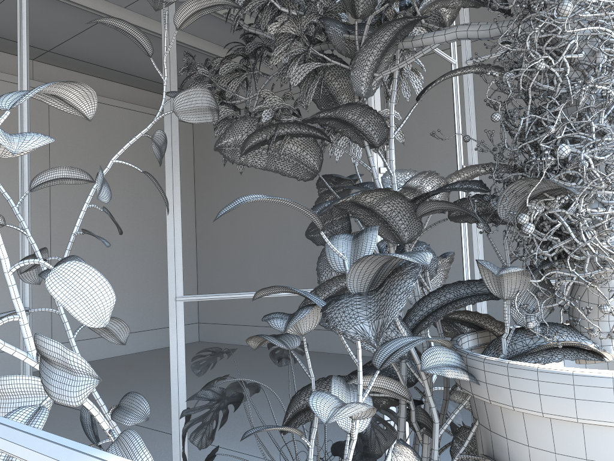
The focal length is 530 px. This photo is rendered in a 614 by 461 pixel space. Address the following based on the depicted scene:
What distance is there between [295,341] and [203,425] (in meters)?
0.63

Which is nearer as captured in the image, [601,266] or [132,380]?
[601,266]

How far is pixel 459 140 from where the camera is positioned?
2.68m

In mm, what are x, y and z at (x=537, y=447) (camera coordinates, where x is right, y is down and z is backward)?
(373, 351, -861)

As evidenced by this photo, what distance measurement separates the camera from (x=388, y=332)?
1.07m

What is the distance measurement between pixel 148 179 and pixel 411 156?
14.0 feet

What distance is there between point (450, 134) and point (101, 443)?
5.94 metres

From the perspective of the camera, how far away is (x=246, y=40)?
171cm

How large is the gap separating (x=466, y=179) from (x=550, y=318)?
15.4 feet

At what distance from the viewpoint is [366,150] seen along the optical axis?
1.35 metres

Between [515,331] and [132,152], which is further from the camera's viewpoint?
[132,152]

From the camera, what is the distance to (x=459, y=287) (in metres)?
1.17

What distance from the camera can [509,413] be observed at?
2.94 ft

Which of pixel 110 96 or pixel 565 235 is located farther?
pixel 110 96

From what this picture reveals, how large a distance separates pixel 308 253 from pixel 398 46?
21.0 ft

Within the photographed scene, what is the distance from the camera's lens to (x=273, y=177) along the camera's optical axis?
8.12 meters

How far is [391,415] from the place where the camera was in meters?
1.47

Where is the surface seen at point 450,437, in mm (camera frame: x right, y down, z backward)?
(1009, 1457, -3750)

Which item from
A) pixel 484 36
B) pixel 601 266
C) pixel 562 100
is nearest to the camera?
pixel 601 266

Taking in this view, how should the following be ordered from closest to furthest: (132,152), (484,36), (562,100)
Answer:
(562,100), (484,36), (132,152)

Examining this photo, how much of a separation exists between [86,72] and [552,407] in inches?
343

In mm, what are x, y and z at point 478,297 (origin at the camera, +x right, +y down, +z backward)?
(348, 136, -1082)

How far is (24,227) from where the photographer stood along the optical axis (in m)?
1.05
